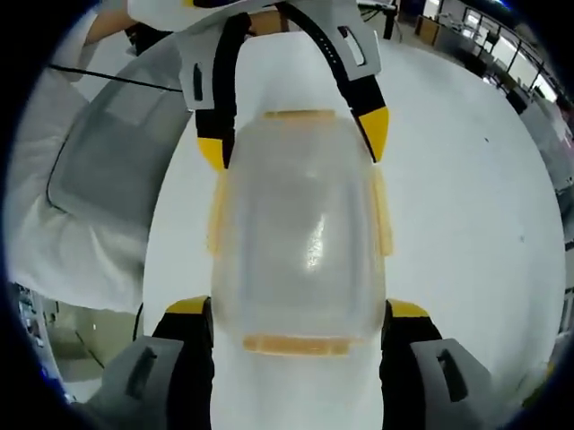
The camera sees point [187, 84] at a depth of 9 cm.
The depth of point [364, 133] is 11 cm.
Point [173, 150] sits 28 cm from the camera.
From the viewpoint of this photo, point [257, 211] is 19 cm away.
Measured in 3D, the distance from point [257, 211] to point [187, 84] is 14 cm.
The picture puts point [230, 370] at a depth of 14 cm.
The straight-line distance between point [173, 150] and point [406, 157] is 38 cm.
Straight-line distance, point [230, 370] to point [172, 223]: 19 cm.
